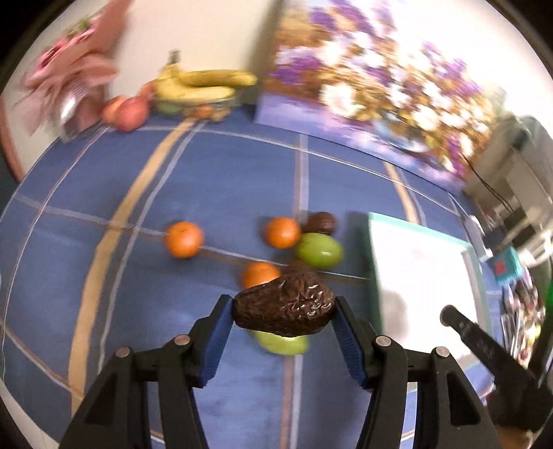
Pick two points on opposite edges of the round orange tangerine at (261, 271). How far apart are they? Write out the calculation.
True size ~ 3.3 cm
Opposite edges: (242, 278), (276, 267)
Apparent size = sqrt((276 - 242)**2 + (278 - 267)**2) = 36 px
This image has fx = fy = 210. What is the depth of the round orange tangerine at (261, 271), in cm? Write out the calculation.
Depth = focal length * true size / apparent size = 210 * 3.3 / 36 = 19.2 cm
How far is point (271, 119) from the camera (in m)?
0.365
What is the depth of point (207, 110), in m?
0.331
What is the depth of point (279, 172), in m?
0.302
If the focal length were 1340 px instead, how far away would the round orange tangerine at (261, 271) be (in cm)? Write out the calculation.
Depth = focal length * true size / apparent size = 1340 * 3.3 / 36 = 122.8 cm
